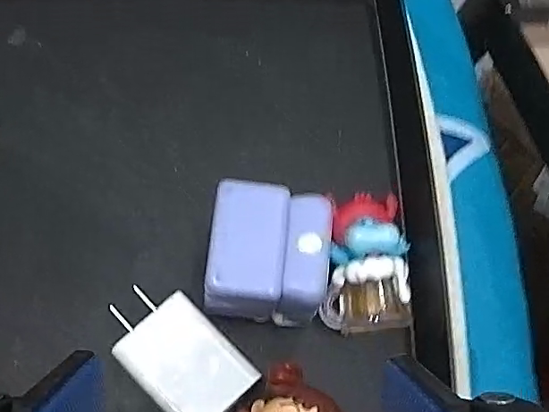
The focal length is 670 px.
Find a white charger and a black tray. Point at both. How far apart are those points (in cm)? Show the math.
White charger: at (187, 365), depth: about 24.8 cm
Black tray: at (151, 117), depth: about 31.0 cm
Gap in the image plane: about 10.4 cm
Depth gap = 31.0 - 24.8 = 6.2 cm
Distance = sqrt(gap in the image plane^2 + depth gap^2) = sqrt(10.4^2 + 6.2^2) = 12.1 cm
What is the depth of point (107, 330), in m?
0.27
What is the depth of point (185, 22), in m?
0.33
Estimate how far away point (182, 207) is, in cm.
29.4
